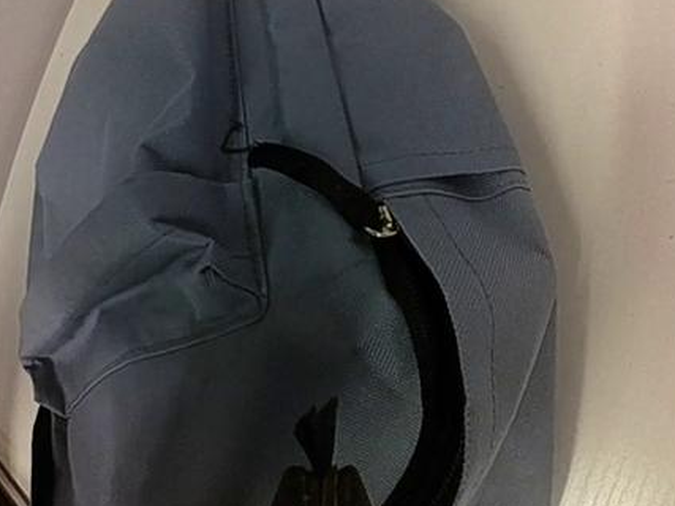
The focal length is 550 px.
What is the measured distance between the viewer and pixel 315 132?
0.173 metres

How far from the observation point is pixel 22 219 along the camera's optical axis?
1.660ft

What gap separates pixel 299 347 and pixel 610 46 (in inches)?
7.80

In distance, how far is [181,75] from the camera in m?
0.172

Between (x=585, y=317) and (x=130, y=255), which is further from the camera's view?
(x=585, y=317)

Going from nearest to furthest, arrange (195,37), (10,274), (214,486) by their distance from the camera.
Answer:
1. (214,486)
2. (195,37)
3. (10,274)

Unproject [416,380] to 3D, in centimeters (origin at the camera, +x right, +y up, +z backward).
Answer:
(2.2, -3.6, -15.1)

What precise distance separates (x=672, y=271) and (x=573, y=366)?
0.058 m

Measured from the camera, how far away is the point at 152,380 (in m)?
0.154

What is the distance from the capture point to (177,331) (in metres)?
0.158

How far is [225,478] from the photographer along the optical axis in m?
0.151

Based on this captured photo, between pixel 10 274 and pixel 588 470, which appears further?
pixel 10 274

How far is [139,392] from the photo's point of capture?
0.502 feet

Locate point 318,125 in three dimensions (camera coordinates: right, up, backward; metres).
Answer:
(-0.006, 0.041, -0.174)

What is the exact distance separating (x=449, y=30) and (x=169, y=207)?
0.125 metres

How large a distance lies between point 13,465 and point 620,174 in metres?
0.556

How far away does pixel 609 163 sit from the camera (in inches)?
8.58

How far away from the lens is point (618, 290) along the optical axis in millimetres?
209

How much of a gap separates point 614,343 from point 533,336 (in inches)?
2.64

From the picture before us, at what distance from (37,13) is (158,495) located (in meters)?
0.608

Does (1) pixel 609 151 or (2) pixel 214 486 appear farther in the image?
(1) pixel 609 151

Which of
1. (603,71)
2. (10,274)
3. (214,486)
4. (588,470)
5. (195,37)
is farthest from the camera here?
(10,274)

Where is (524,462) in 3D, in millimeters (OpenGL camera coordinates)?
(76, -86, -203)
